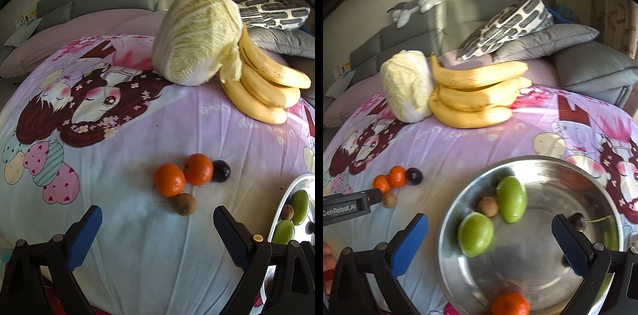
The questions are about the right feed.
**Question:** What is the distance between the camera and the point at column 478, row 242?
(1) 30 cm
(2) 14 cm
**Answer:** 2

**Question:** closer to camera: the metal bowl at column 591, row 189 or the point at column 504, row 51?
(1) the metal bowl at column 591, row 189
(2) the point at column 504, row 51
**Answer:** 1

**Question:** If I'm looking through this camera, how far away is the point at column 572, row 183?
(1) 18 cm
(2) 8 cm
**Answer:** 1

